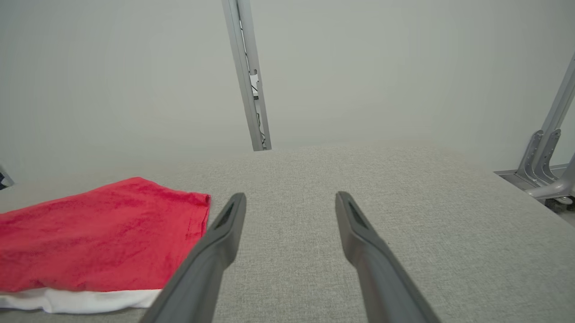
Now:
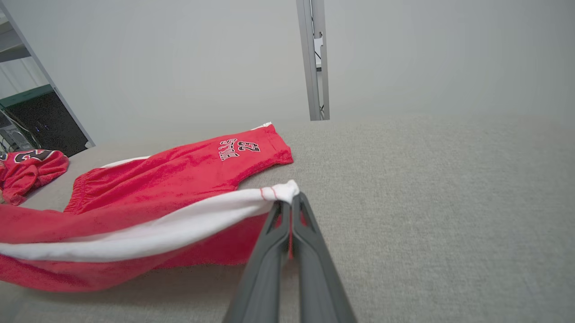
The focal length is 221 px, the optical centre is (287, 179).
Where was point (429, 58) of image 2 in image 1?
[351, 93]
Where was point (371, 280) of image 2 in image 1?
[280, 305]
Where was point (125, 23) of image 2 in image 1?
[51, 54]
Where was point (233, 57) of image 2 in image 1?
[171, 89]
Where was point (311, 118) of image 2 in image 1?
[254, 146]
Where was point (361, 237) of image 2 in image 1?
[276, 266]
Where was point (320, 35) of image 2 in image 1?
[256, 72]
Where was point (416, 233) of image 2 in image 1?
[321, 256]
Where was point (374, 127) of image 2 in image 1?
[301, 158]
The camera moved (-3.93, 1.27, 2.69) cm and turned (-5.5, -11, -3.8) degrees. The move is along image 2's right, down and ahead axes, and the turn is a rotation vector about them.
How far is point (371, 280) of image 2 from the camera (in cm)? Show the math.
Same point in image 1: (280, 305)
Lens distortion: small
With the camera's turn undone = (280, 305) rotated by (5.5, 11, 3.8) degrees = (315, 280)
Disparity in x = 315 - 371 = -56 px
Pixels from centre = 315 - 287 = 28 px
Depth = (focal length · move right - pixels from centre · move ahead) / disparity = (221 · (-3.93) - 28 · 2.69) / (-56) = (-868.53 - 75.32) / (-56) = -943.85 / (-56) = 16.9 cm
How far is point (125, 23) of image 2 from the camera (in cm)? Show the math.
Same point in image 1: (51, 54)
Lens distortion: too large to triangulate
Depth by eye ≈ 66.1 cm
